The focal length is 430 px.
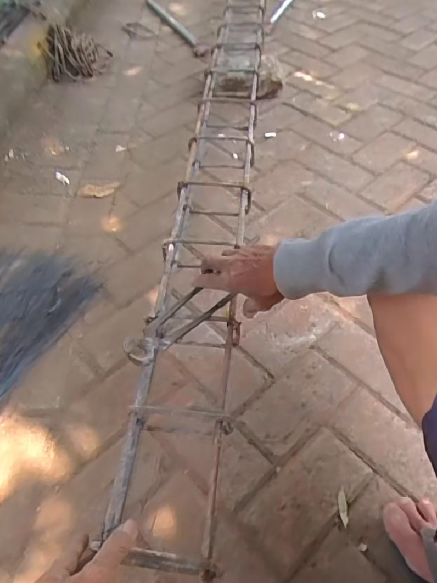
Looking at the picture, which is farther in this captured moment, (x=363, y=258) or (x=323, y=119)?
(x=323, y=119)

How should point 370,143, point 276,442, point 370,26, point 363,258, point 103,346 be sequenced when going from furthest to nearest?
point 370,26
point 370,143
point 103,346
point 276,442
point 363,258

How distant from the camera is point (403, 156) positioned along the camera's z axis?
1108 millimetres

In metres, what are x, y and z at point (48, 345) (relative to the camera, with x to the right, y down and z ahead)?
(-0.297, 0.095, 0.747)

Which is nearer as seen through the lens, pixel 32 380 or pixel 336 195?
pixel 32 380

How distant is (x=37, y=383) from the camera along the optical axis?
71.1 centimetres

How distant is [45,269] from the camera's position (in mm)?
830

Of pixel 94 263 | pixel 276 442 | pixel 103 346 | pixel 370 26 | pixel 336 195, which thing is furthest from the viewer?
pixel 370 26

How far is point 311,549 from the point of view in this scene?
58.6 centimetres

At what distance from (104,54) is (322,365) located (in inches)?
43.07

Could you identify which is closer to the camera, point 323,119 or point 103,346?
point 103,346

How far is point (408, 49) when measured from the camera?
1.47m

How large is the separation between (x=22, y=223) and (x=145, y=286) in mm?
311

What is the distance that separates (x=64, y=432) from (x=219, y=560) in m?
0.30

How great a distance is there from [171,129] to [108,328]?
60.4 centimetres

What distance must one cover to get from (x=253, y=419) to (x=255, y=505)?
128 mm

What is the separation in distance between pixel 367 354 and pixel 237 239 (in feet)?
1.19

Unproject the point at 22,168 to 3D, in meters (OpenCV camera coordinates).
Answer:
(-0.460, -0.288, 1.001)

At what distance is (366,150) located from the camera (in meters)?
1.12

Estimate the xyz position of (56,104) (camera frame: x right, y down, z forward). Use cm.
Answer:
(-42.6, -49.3, 112.3)

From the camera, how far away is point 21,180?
38.77 inches

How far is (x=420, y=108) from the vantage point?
1249 mm

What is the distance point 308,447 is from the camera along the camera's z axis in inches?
26.29
